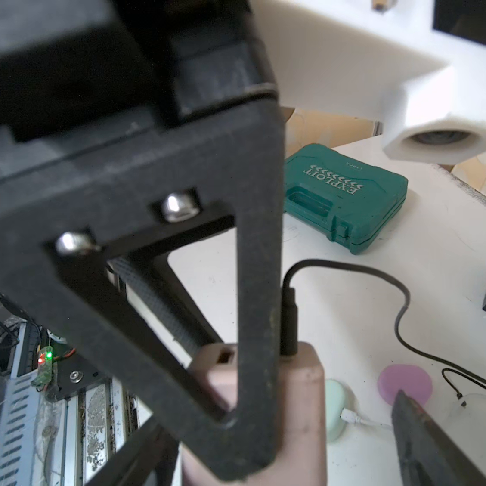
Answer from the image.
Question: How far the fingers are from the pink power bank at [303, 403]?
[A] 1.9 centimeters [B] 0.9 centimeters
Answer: A

